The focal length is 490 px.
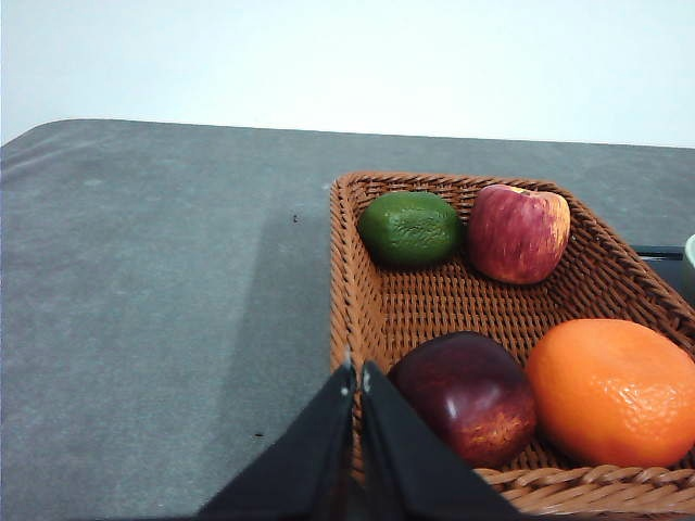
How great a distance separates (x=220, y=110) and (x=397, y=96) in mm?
252

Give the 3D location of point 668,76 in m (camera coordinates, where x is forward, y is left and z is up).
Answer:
(0.707, -0.438, 0.262)

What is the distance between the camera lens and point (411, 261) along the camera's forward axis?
365mm

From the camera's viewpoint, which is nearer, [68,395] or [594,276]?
[68,395]

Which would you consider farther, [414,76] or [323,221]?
[414,76]

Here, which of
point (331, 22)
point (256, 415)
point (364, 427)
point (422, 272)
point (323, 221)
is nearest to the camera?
point (364, 427)

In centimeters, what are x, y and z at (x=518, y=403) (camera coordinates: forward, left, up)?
(20.7, -6.6, -6.0)

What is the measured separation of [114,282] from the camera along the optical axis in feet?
1.204

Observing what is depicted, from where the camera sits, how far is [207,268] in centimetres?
39.2

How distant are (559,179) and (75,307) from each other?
0.536 m

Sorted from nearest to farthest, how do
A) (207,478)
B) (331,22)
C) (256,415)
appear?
(207,478)
(256,415)
(331,22)

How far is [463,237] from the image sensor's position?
382 mm

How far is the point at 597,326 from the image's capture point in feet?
0.803

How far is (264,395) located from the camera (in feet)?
0.928

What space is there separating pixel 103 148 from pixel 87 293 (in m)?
0.325

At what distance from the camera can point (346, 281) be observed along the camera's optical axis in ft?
0.894

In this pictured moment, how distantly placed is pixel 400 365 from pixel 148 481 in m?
0.131

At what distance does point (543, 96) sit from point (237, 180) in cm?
45.8

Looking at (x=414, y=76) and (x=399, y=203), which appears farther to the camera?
(x=414, y=76)

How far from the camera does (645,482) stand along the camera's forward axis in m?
0.178

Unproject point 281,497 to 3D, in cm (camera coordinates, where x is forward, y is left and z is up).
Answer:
(7.2, 1.2, -3.5)

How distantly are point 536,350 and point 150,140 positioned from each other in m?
0.573

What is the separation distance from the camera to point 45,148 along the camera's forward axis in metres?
0.595
